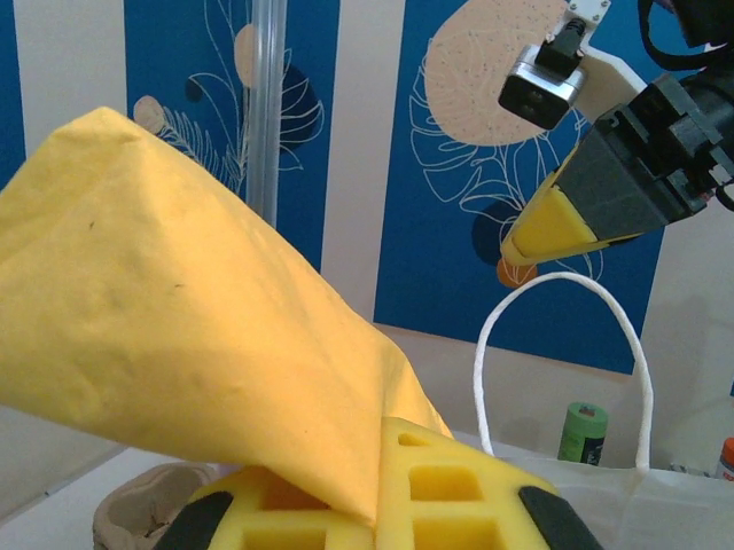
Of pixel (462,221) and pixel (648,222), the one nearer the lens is pixel (648,222).
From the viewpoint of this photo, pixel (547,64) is 0.254m away.
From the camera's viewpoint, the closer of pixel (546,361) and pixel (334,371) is pixel (334,371).
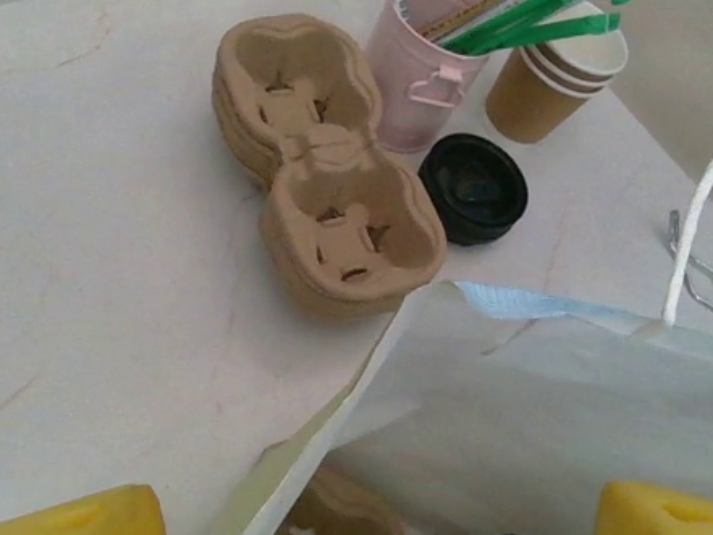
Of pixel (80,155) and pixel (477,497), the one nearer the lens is pixel (477,497).
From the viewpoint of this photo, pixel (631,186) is 0.636m away.
